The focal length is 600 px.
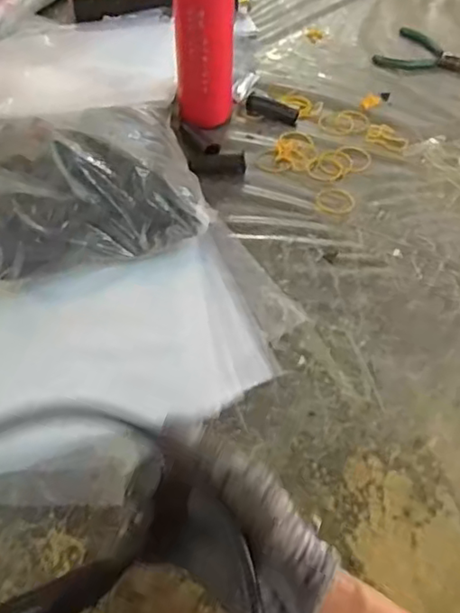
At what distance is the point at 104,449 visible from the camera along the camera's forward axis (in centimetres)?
46.1

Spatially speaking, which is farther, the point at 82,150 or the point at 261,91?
the point at 261,91

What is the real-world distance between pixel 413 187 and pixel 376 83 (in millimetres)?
190

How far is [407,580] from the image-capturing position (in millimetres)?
430

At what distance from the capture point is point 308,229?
0.60 m

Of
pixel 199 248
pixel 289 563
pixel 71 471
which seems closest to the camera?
pixel 289 563

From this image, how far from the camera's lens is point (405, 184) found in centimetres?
64.1

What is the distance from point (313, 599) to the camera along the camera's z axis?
31.6 centimetres

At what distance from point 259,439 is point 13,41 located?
0.62 meters

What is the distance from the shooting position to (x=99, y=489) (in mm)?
449

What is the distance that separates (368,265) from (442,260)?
0.219 feet

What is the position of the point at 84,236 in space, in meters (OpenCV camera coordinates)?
(-0.136, -0.067, 0.547)

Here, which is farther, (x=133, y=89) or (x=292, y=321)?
(x=133, y=89)

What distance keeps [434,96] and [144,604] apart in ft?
2.04

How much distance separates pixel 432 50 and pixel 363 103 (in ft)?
0.52

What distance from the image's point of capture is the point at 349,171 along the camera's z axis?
65.4cm

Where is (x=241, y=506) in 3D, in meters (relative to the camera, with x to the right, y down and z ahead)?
(0.004, 0.098, 0.326)

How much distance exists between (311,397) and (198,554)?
0.16 meters

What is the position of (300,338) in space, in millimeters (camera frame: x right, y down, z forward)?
(57, 23, 530)

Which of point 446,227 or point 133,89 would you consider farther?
point 133,89

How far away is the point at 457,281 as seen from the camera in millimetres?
566

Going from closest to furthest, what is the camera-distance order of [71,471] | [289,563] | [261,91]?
[289,563] < [71,471] < [261,91]

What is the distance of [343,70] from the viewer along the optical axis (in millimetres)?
771
